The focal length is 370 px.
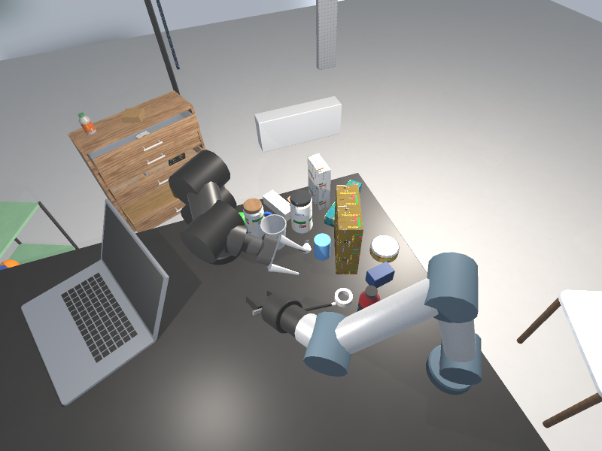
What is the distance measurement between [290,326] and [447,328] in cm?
30.1

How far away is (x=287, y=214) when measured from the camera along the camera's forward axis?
3.919 feet

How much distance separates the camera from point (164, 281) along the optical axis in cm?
85.5

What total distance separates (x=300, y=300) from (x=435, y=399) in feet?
1.33

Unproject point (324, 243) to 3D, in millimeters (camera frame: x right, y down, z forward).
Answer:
(68, 51, 1058)

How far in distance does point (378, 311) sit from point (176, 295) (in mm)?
634

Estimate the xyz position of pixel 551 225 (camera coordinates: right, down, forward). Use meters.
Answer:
(1.589, -0.002, 2.335)

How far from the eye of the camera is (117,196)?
2137mm

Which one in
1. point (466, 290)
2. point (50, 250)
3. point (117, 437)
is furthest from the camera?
point (50, 250)

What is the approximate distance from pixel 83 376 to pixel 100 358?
0.170 ft

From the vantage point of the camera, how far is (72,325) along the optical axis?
98.5 cm

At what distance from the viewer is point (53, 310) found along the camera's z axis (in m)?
1.02

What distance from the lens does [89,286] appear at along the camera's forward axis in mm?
1064

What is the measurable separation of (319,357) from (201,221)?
0.40m

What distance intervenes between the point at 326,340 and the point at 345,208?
398 millimetres

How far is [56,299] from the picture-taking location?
104.0cm

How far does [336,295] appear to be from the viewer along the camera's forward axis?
1.01m

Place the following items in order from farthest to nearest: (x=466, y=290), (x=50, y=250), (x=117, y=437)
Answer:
(x=50, y=250) → (x=117, y=437) → (x=466, y=290)

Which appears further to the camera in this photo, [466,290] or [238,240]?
[238,240]

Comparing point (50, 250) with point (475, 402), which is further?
point (50, 250)

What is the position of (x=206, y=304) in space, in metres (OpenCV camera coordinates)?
(-0.263, 0.219, 1.025)

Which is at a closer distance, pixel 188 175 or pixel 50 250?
pixel 188 175

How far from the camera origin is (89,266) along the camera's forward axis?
1111 mm
